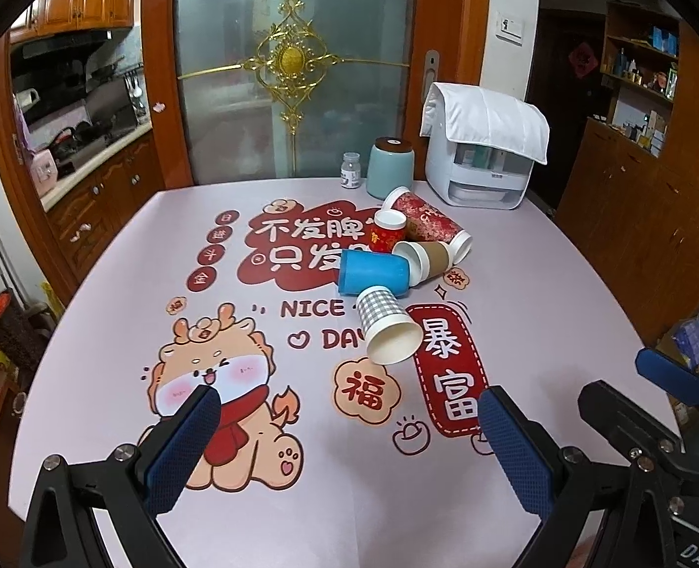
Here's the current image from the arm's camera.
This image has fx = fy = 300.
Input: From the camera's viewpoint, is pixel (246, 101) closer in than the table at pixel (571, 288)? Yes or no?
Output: no
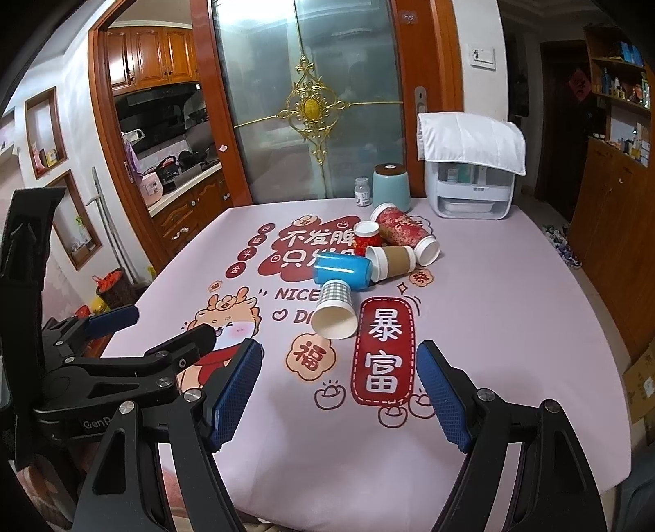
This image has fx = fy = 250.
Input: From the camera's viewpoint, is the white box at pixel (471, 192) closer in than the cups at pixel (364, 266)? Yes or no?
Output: no
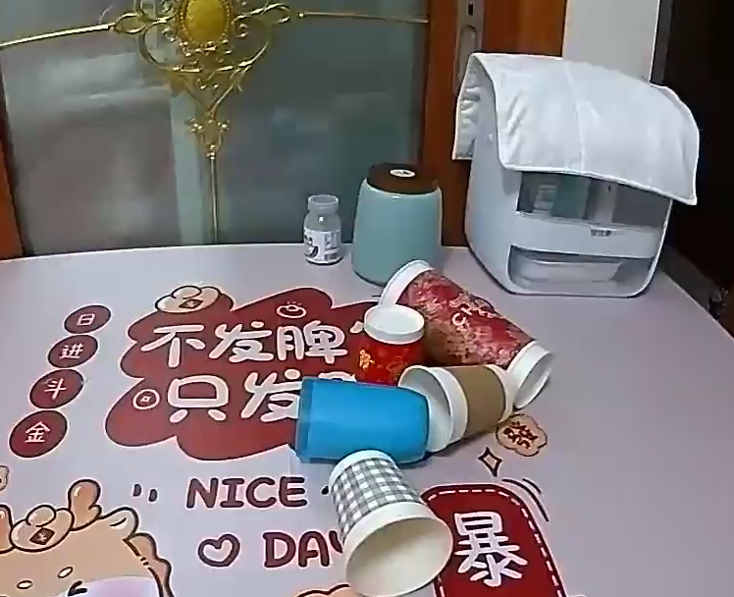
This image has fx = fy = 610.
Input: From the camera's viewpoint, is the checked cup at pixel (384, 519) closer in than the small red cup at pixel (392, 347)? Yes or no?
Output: yes
